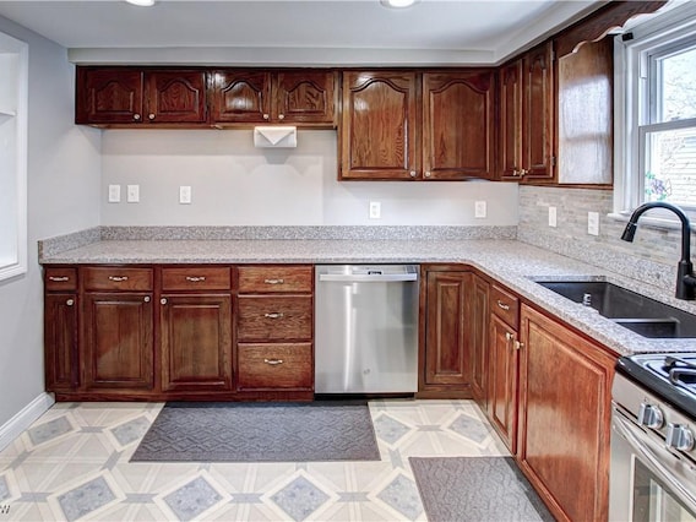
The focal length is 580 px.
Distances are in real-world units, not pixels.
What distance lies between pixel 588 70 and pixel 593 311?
134 centimetres

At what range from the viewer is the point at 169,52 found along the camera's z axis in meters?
3.48

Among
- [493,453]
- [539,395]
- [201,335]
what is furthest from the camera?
[201,335]

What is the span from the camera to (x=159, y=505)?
92.3 inches

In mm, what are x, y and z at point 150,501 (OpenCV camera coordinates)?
(-812, 988, 2369)

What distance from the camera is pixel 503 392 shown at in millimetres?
2773

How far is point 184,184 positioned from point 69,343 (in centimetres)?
127

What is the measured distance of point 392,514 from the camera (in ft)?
7.56

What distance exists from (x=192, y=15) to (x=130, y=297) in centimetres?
156

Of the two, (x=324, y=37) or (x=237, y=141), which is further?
(x=237, y=141)

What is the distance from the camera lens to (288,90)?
11.8 ft

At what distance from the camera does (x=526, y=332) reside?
2440 mm

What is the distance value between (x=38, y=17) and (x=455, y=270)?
2545 mm

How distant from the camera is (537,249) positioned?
11.8ft

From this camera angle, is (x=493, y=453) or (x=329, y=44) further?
(x=329, y=44)

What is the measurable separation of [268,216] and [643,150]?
2294mm

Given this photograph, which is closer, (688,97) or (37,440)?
(688,97)

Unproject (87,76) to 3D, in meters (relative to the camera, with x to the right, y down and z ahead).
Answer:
(-1.61, -1.14, 3.56)

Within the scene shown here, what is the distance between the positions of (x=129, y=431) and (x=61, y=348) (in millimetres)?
698

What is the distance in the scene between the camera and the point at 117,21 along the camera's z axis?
295 cm

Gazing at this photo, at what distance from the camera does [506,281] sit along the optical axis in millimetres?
2630

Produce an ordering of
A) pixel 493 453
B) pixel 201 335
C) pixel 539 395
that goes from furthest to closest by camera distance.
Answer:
pixel 201 335 > pixel 493 453 > pixel 539 395

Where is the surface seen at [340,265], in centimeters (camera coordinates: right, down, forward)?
(-5, 2, 334)
